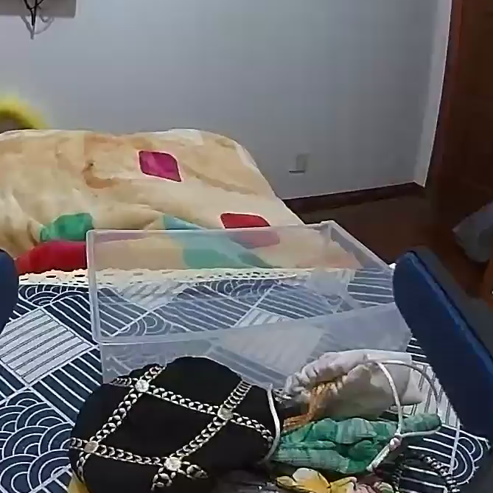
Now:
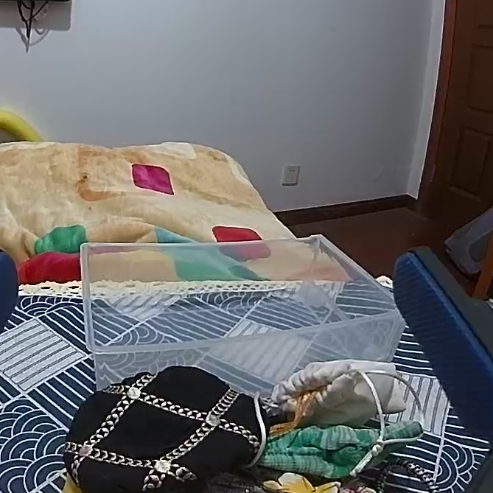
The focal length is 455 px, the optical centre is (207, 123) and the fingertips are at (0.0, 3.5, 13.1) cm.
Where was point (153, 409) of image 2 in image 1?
[162, 403]
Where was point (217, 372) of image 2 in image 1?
[228, 363]
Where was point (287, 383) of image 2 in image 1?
[301, 374]
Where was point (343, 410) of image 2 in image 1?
[358, 402]
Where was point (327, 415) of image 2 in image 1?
[342, 407]
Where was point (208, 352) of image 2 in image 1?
[219, 342]
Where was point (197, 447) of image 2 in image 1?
[208, 443]
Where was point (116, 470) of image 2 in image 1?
[124, 468]
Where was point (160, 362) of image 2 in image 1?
[169, 353]
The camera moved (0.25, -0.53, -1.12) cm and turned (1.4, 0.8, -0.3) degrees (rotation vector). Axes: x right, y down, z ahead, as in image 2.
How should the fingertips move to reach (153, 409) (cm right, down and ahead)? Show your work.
Match in image 1: (162, 403)
Lens distortion: too large to triangulate
Depth by eye ~ 21.0 cm
Right of the camera ~ -3.0 cm
Down from the camera ~ 15.5 cm
Offset = (right, down, depth) - fingertips = (-3.0, 15.5, 21.0) - (0.0, 3.5, 13.1) = (-3.0, 12.0, 7.9) cm
Between the fingers? no
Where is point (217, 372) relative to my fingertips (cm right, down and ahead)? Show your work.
Match in image 1: (228, 363)
Lens distortion: too large to triangulate
Depth by eye ~ 28.7 cm
Right of the camera ~ 0.6 cm
Down from the camera ~ 17.6 cm
Offset = (right, down, depth) - fingertips = (0.6, 17.6, 28.7) - (0.0, 3.5, 13.1) = (0.6, 14.1, 15.6) cm
Between the fingers? no
